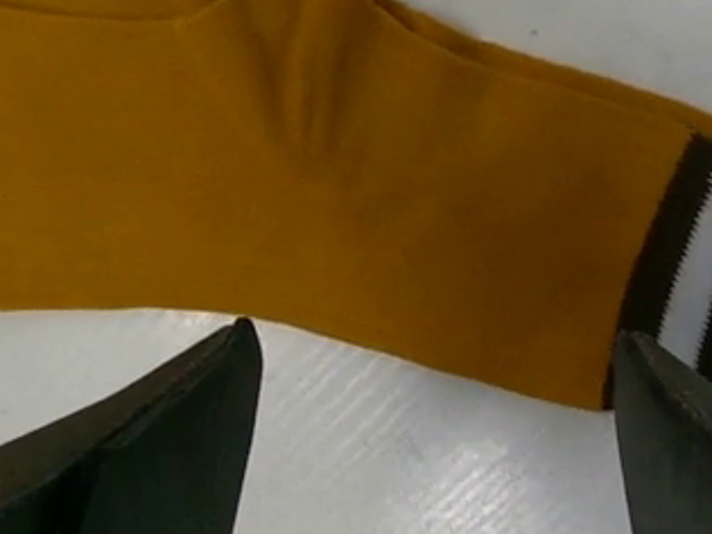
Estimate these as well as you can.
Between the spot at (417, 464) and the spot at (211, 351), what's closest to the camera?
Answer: the spot at (211, 351)
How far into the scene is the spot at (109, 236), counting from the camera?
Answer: around 24.7 centimeters
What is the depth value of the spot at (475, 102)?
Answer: around 22.3 centimeters
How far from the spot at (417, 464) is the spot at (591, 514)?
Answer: around 5.0 centimeters
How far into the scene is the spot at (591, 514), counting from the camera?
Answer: around 24.2 centimeters
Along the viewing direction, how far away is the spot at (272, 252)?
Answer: around 24.2 centimeters
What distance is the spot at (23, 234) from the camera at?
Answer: around 24.9 centimeters
